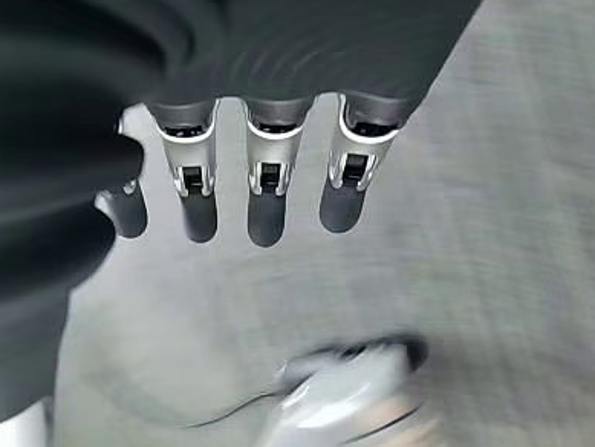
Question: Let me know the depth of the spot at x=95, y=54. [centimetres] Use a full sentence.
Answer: Measured from the camera, the spot at x=95, y=54 is 5.4 cm away.

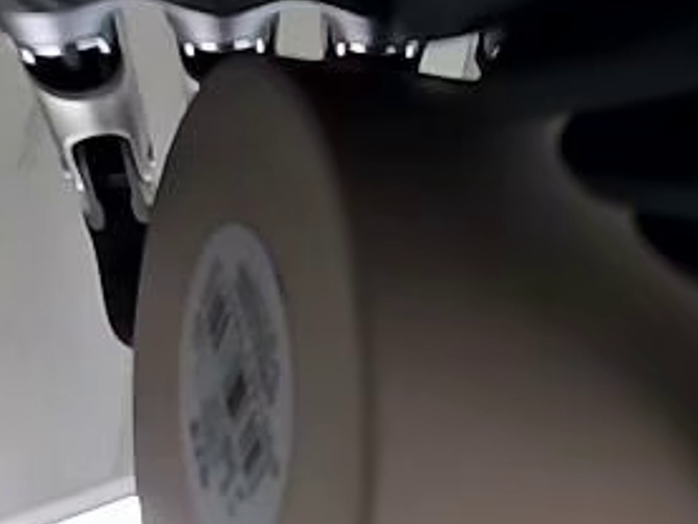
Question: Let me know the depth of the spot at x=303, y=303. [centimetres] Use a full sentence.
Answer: Measured from the camera, the spot at x=303, y=303 is 8.0 cm away.

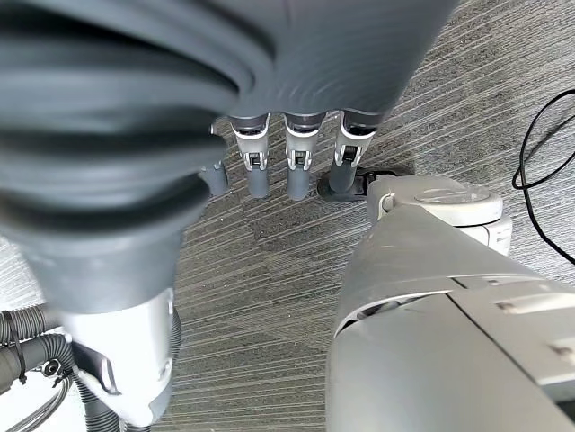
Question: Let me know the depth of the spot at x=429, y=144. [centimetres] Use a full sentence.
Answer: Measured from the camera, the spot at x=429, y=144 is 54.0 cm away.

